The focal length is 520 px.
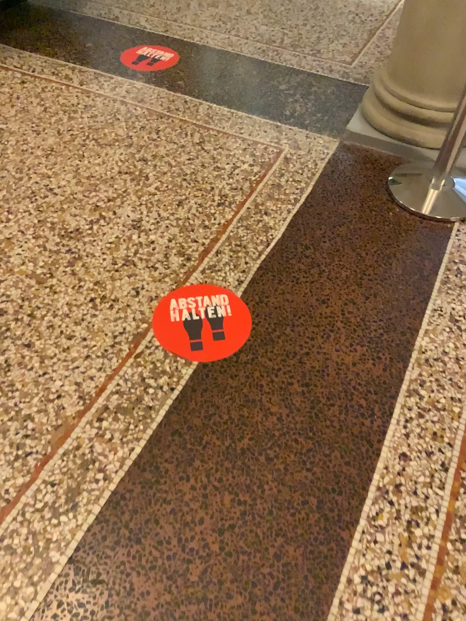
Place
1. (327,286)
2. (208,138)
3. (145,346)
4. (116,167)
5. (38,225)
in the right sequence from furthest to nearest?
(208,138), (116,167), (38,225), (327,286), (145,346)

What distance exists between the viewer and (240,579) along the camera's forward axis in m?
1.10

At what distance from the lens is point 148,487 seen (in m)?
1.22

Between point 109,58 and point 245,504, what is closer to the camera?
point 245,504

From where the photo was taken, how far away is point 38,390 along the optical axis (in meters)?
1.38

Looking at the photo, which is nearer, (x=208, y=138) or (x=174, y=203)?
(x=174, y=203)

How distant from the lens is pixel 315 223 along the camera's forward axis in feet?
6.15

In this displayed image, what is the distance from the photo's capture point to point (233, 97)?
2463 mm

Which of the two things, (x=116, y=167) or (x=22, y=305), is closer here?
(x=22, y=305)

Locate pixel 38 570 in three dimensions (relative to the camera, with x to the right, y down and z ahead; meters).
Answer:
(-0.41, 0.56, 1.10)

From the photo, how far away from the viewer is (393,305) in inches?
63.7

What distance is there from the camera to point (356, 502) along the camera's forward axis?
122 cm

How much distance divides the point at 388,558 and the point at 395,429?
32 centimetres

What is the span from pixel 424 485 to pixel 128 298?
3.19ft

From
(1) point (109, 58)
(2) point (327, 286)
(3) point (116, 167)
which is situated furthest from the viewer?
(1) point (109, 58)

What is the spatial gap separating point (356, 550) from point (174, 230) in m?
1.15

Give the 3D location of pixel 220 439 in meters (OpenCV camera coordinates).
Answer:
(-0.03, 0.34, 1.31)

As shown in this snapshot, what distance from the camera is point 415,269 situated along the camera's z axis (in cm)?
173

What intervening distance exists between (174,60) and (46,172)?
109 cm

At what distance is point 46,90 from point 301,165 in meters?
1.27

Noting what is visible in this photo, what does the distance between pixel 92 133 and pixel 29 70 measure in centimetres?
69

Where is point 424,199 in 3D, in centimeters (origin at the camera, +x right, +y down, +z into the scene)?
(72, -39, 193)

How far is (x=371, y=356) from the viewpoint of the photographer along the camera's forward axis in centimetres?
149
